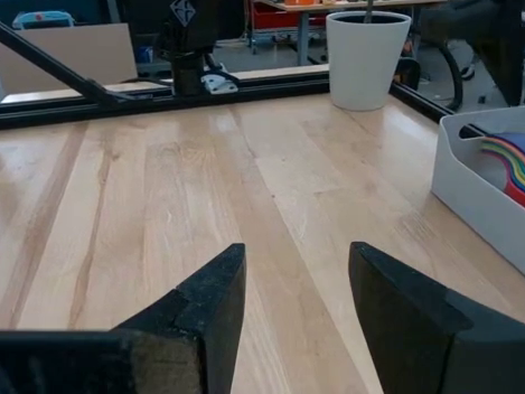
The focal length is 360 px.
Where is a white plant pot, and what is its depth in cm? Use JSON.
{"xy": [365, 45], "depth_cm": 53.8}
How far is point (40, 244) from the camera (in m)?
0.351
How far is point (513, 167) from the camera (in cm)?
33.2
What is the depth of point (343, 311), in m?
0.282
